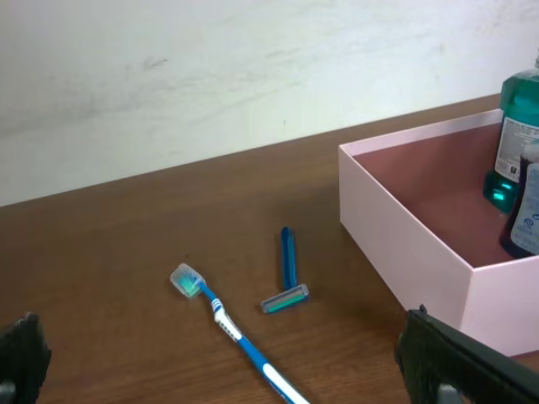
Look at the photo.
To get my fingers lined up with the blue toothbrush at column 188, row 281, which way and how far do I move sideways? Just about 1.4 in to the left.
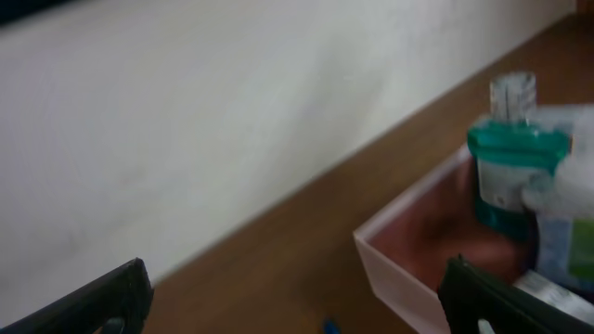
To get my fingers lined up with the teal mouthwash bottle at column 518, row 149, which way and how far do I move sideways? Just about 7.8 in to the right.
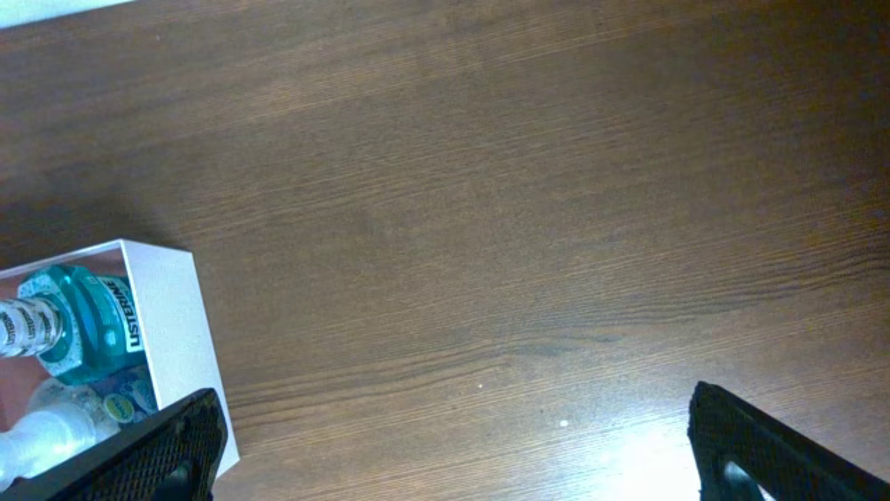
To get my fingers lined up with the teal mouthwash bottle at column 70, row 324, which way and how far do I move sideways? Just about 9.1 in to the left.
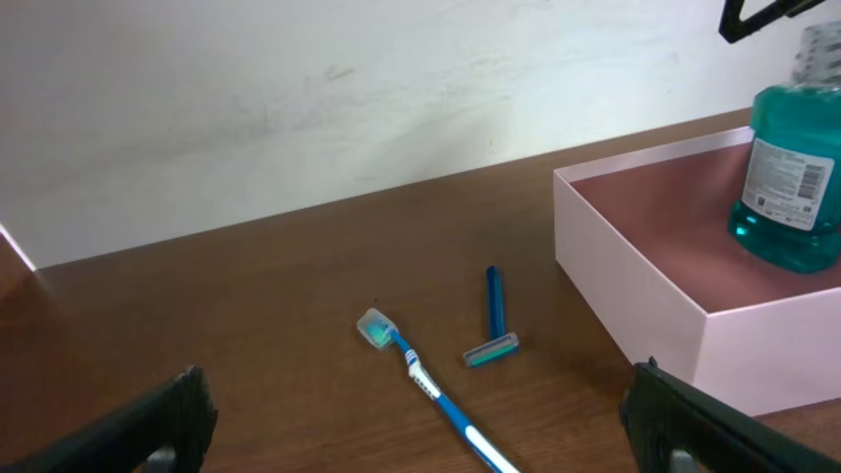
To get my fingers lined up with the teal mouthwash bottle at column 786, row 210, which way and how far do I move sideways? Just about 10.9 in to the right.
